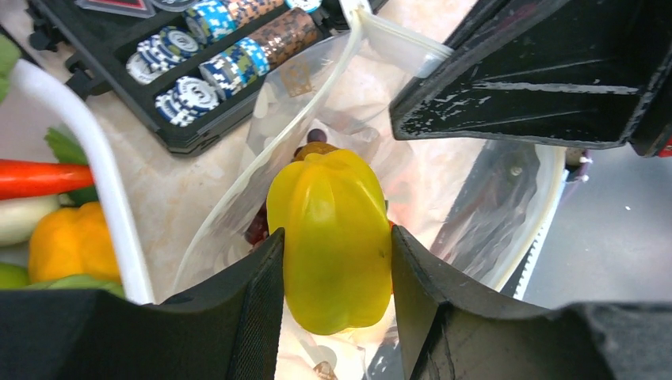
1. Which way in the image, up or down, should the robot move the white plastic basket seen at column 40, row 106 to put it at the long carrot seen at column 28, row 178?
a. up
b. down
b. down
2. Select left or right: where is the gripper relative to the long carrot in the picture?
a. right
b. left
a. right
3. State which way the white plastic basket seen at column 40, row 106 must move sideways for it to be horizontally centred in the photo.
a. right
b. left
a. right
